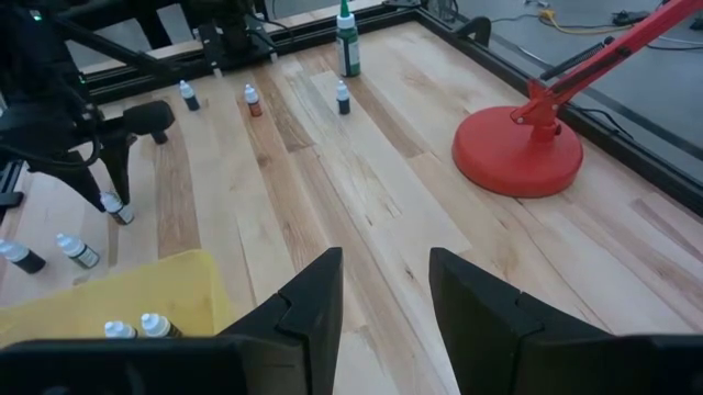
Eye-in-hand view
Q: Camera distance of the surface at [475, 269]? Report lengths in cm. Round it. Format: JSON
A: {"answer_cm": 9}
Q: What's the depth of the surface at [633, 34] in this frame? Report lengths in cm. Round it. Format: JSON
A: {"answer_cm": 34}
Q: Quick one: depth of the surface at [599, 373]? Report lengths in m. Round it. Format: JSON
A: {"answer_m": 0.04}
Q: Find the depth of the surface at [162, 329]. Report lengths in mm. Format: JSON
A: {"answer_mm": 296}
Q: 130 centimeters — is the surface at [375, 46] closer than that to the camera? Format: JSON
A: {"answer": true}
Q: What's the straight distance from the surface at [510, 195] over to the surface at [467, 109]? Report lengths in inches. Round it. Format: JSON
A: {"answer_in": 7}
